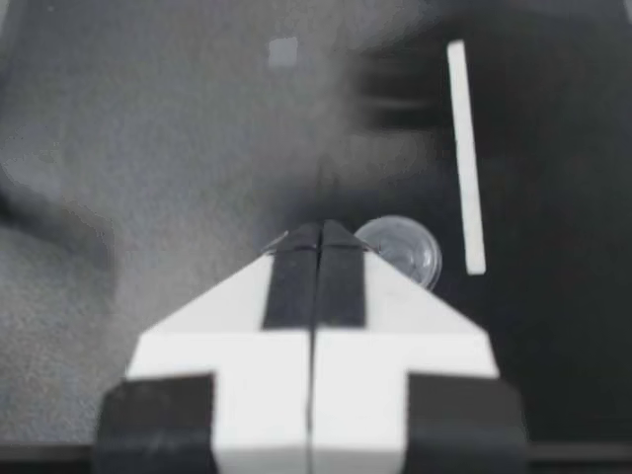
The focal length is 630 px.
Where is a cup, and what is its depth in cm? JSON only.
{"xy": [407, 250], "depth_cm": 32.6}
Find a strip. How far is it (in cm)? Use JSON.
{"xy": [464, 148], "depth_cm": 34.2}
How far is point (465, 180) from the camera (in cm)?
33.5
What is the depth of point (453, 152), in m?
0.34
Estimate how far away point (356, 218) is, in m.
0.34
